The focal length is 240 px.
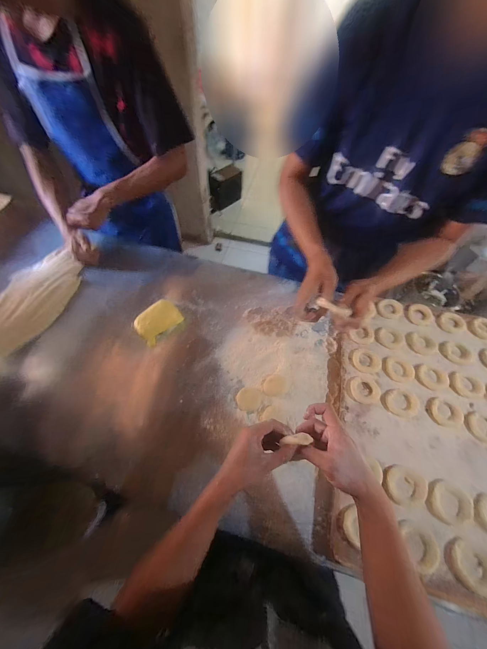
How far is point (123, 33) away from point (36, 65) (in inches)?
8.66

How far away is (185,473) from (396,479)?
405mm

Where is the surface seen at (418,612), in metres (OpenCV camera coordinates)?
(0.209, 0.343, 0.286)

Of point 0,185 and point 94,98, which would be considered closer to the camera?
point 94,98

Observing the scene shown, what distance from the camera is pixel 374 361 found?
587mm

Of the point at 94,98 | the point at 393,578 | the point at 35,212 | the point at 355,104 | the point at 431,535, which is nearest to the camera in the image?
the point at 393,578

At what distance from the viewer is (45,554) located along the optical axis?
652 mm

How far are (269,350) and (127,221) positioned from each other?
663 mm

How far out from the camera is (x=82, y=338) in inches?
25.49

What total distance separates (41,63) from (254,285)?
70.6 cm

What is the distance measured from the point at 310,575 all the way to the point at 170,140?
3.340ft

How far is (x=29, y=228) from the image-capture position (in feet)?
3.157

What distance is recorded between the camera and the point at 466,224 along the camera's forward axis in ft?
1.773

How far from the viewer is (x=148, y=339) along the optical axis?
61.9cm

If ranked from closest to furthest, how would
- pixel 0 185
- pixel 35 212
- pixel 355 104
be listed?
pixel 355 104
pixel 0 185
pixel 35 212

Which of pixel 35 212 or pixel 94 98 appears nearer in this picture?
pixel 94 98

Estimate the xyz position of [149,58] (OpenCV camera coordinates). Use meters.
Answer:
(-0.214, -0.603, 0.547)

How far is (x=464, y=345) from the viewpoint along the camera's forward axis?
61.2cm

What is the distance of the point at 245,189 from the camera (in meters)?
2.439

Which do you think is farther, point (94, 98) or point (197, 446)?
point (94, 98)

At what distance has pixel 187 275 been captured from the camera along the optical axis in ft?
2.463

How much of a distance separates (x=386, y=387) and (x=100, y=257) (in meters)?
0.849

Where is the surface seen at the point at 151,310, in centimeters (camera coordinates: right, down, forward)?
(-24.2, -3.7, 63.6)
